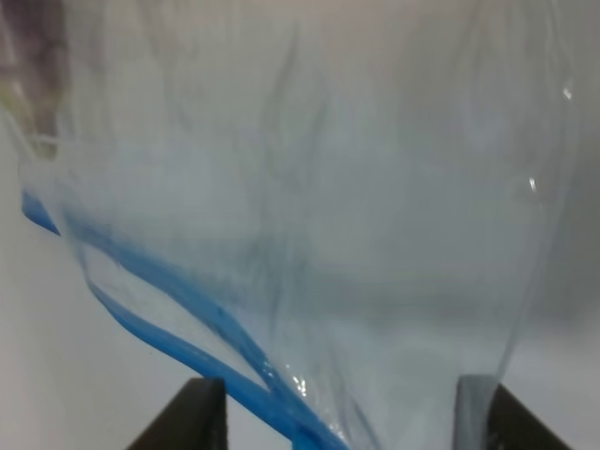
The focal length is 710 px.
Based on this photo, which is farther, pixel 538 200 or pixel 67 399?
pixel 67 399

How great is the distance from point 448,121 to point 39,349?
10.27 inches

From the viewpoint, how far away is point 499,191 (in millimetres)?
128

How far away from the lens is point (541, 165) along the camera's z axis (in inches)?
4.74

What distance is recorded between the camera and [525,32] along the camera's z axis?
11.8cm

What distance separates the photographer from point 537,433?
0.093 meters

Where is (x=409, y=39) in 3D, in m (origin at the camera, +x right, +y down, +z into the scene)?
(0.021, -0.035, 0.135)

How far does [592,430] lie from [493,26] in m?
0.069

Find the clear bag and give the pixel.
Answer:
[329, 172]

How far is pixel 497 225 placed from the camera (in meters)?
0.130

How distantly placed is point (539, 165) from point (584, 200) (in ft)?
0.041

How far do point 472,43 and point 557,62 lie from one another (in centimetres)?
1.7

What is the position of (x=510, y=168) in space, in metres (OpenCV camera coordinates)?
(0.037, -0.010, 0.125)

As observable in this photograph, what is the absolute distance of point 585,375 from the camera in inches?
4.52

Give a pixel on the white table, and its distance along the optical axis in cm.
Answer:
[47,430], 35.9 cm

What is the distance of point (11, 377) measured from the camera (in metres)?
0.371

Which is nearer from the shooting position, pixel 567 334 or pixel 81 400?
pixel 567 334

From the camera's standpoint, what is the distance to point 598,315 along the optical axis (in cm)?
11.2

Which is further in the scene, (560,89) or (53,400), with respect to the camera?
(53,400)
